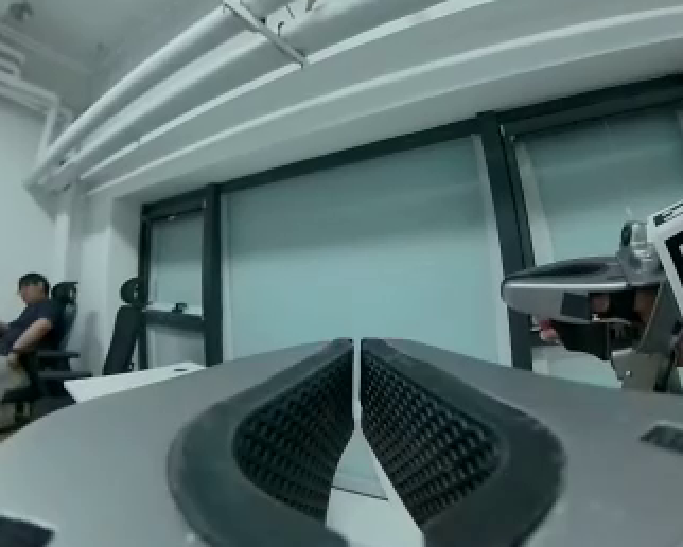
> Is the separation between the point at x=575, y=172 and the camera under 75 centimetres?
Nope
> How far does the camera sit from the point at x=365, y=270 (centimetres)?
158.8 centimetres from the camera.
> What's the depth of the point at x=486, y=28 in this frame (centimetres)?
86.2 centimetres, roughly.
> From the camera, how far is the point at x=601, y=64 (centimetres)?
It's 75.9 centimetres away.
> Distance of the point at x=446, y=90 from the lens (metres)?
Estimated at 0.986 metres.
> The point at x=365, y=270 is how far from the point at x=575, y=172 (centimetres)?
approx 104.4 centimetres
